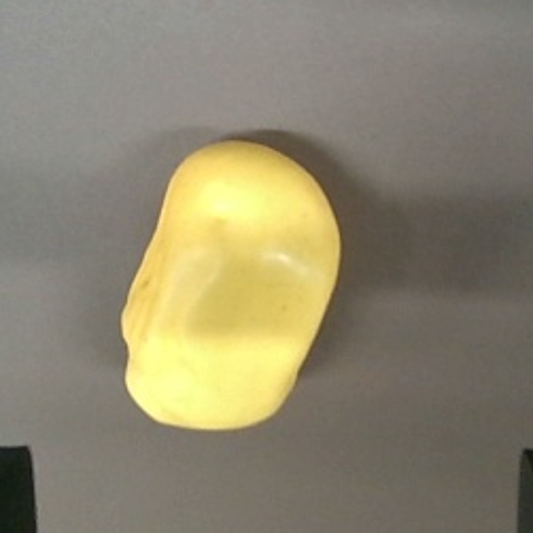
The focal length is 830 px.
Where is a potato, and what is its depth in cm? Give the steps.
Pixel: (232, 289)
Edge pixels: (180, 428), (282, 155)
Size in pixels = √((282 − 180)² + (428 − 155)²) = 291 px
Physical size ≈ 8.3 cm
Distance = focal length × physical size / size in pixels = 830 × 8.3 / 291 = 23.7 cm
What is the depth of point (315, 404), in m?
0.285
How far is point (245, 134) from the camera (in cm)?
25.4
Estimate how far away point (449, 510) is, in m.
0.297
